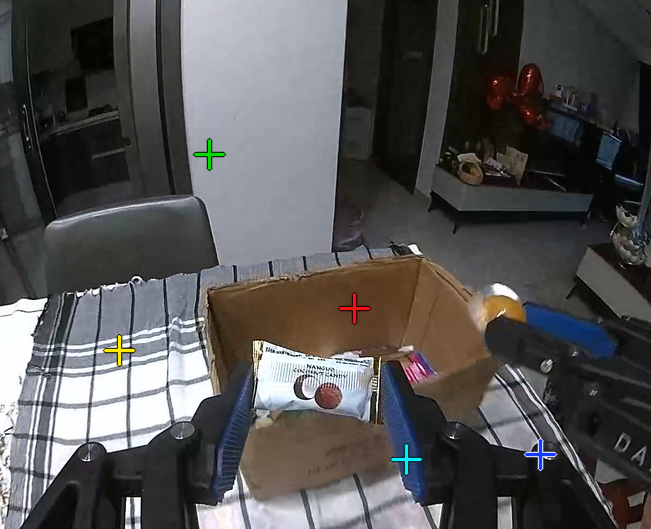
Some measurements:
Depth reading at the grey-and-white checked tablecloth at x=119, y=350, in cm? Around 39.1 cm
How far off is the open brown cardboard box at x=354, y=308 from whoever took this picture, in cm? Around 35.2 cm
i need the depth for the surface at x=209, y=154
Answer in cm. Around 115.9 cm
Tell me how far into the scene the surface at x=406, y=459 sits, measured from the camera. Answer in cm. Around 7.6 cm
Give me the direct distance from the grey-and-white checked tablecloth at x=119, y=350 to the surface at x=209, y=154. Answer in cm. Around 95.3 cm
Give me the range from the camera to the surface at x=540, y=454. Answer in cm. Around 6.0 cm
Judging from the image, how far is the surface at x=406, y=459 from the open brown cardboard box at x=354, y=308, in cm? Around 27.6 cm
